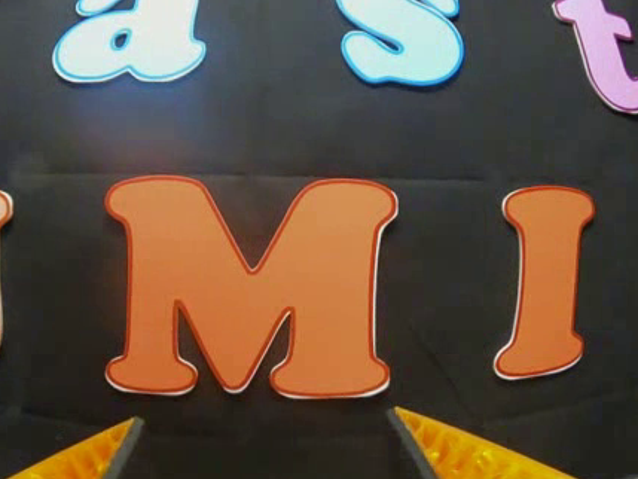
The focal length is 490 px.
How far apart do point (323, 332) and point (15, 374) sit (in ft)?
1.368

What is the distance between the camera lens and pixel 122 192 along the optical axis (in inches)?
21.53

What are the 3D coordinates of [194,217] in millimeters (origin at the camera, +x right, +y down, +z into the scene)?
(-146, -28, 551)

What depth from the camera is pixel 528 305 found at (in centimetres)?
60.9

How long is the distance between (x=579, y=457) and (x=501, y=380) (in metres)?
0.258

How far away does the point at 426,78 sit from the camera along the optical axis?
62.2 cm

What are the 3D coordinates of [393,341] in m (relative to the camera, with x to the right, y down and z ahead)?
(0.094, 0.142, 0.580)

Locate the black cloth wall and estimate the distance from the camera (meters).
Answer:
(246, 139), 0.578 meters

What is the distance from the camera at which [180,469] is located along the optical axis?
1.818 ft

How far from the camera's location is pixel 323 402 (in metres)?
0.568

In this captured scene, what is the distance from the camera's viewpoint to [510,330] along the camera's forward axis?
0.606m

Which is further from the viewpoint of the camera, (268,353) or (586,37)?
(586,37)

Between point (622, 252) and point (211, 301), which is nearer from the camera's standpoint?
point (211, 301)

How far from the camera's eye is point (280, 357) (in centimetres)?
55.6

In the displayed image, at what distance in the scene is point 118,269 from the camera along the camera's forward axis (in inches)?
21.37

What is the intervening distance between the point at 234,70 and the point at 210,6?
13.4cm

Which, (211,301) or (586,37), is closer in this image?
(211,301)

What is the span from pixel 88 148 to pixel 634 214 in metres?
0.824
